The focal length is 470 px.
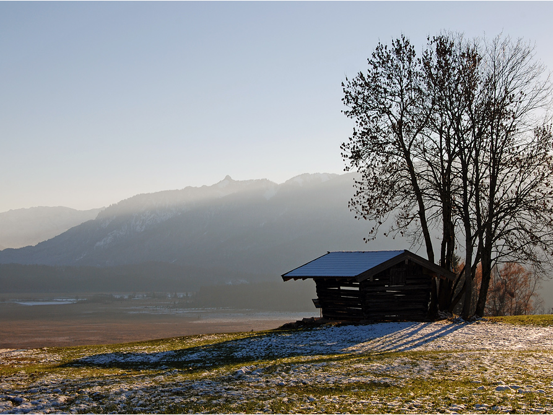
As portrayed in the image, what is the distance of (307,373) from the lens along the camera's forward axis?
14269 millimetres

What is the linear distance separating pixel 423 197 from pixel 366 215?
5282mm

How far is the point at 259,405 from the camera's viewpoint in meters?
10.8

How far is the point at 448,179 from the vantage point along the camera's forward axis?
3096 cm

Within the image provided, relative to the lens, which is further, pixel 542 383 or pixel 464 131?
pixel 464 131

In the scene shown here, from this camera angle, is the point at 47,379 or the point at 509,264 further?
the point at 509,264

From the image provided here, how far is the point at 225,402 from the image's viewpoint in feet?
36.1

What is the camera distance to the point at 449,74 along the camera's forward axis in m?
30.2

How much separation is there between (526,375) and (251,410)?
8.60 m

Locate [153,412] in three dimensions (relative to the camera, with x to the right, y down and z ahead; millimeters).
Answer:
(-2731, 4558, 10404)

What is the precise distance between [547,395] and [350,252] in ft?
77.9

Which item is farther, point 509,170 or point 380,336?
point 509,170

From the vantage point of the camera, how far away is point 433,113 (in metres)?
30.9

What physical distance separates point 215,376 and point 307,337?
11.2 metres

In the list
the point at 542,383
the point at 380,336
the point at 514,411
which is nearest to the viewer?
the point at 514,411

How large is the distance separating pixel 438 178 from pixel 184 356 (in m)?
21.4

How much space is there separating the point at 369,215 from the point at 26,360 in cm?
2198

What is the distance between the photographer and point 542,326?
28772 millimetres

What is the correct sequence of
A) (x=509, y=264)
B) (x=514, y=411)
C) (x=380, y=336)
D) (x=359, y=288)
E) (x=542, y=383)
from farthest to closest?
(x=509, y=264)
(x=359, y=288)
(x=380, y=336)
(x=542, y=383)
(x=514, y=411)

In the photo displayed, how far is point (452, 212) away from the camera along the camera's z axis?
3172 cm

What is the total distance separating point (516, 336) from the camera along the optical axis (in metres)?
23.9

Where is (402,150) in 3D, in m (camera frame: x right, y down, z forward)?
(8.72, -3.95, 31.84)

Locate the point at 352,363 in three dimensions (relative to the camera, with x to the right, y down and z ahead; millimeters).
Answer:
(2614, 5399, 15999)
